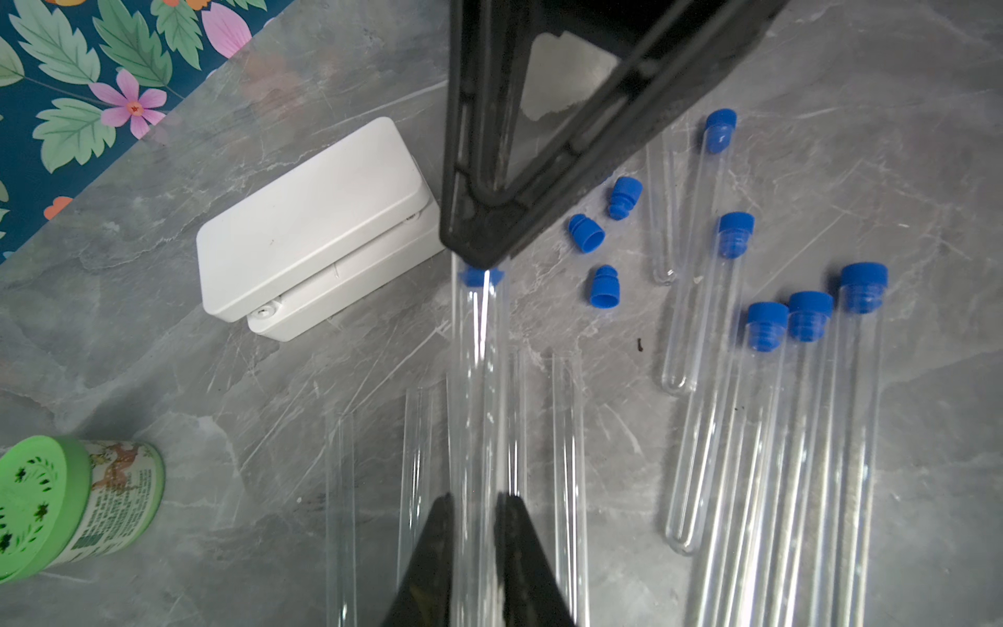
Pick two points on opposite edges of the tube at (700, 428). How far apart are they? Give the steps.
True span ~ 16.1 cm
Endpoints: (681, 553), (735, 212)
Span in the image = sqrt((735 - 681)**2 + (553 - 212)**2) = 345 px
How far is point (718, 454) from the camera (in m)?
0.166
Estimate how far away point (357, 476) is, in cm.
20.2
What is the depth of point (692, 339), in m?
0.183
